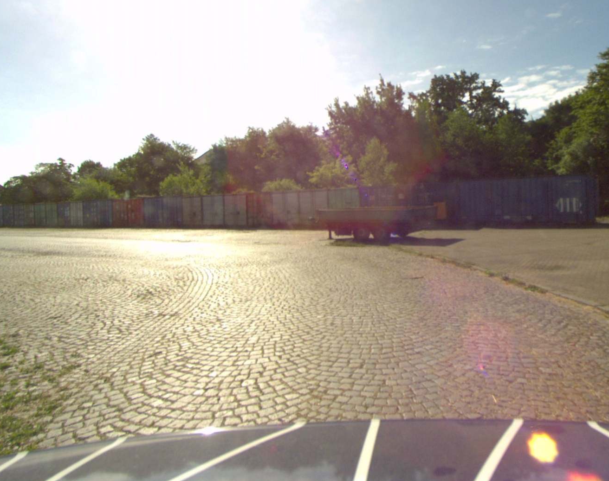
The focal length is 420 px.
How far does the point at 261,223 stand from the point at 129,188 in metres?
53.3

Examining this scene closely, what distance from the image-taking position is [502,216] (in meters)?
21.4

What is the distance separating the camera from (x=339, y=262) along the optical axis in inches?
478

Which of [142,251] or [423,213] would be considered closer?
[423,213]

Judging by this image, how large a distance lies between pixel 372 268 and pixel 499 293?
3987 mm

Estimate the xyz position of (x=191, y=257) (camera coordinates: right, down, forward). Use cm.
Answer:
(-373, 53, 1572)

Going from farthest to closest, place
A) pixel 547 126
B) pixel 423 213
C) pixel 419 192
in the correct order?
pixel 547 126 > pixel 419 192 > pixel 423 213

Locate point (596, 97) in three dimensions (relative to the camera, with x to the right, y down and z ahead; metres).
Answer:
(23.32, -11.36, 29.47)

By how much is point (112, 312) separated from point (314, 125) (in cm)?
7305

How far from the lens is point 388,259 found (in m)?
12.4

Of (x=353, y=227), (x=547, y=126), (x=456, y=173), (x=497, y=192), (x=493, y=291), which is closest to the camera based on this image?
(x=493, y=291)

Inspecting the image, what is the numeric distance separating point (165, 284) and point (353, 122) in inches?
1622

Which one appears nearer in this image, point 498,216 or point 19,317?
point 19,317

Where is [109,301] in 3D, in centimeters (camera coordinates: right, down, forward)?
(-343, 107, 860)

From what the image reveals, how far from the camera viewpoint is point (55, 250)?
21.4 meters

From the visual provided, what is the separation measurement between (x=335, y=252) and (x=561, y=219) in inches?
507

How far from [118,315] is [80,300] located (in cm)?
164

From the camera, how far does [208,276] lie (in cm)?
1123

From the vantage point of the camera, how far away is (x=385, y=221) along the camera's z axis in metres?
16.8

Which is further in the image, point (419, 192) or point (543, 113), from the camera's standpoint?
point (543, 113)

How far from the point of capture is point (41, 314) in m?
7.84

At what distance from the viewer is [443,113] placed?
5116cm

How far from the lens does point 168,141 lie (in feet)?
247
